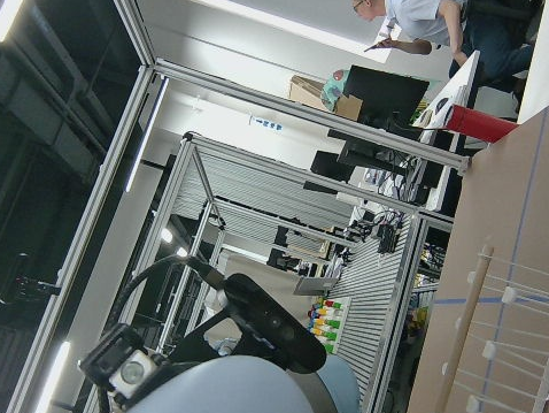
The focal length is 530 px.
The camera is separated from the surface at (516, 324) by 92.0 centimetres.
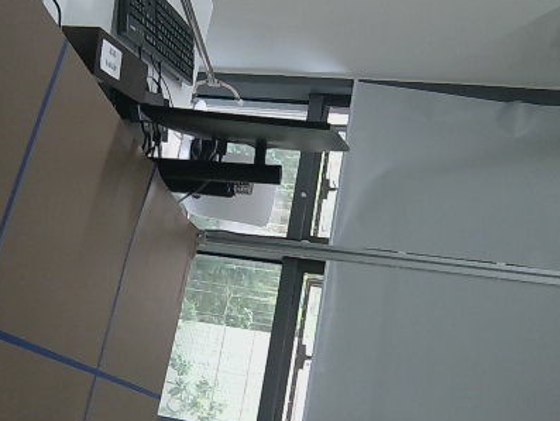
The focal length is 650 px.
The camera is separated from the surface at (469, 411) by 260.7 centimetres.
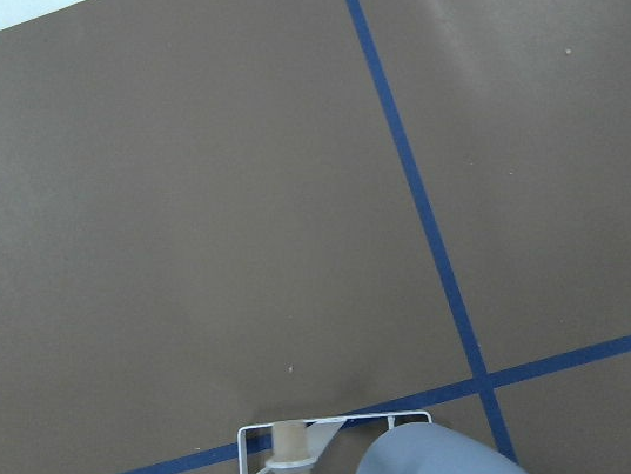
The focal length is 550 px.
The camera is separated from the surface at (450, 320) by 38.3 centimetres.
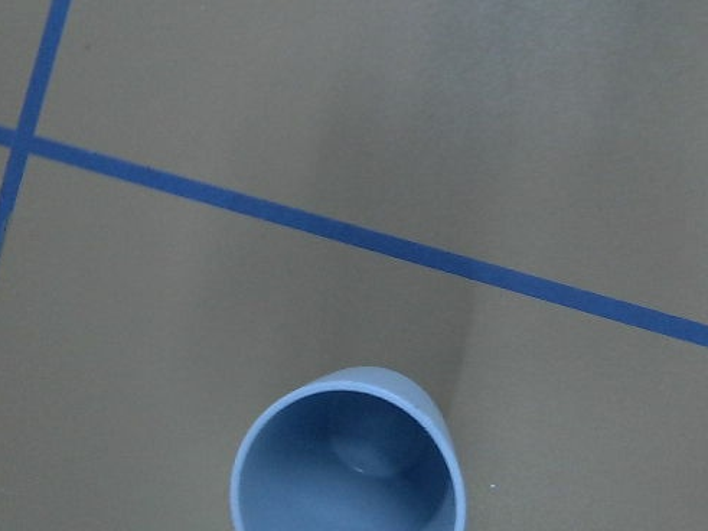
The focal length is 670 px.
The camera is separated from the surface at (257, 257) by 34.1 centimetres.
